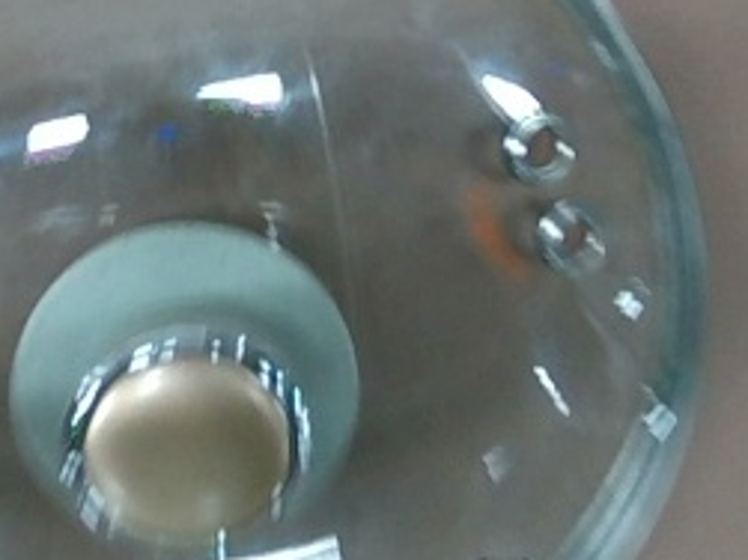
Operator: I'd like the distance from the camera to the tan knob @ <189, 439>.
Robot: 20.6 cm.
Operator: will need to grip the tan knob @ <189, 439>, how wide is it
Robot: 3.6 cm.
